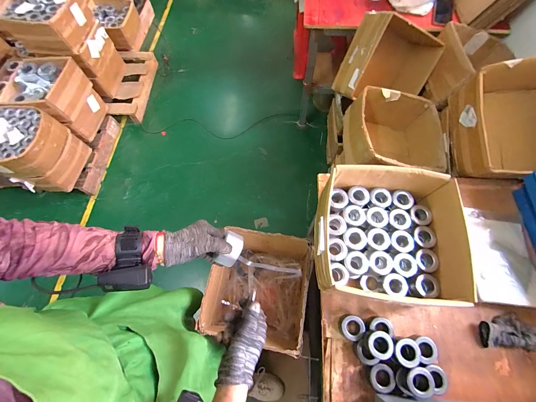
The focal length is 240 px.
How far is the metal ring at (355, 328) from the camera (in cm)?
64.8
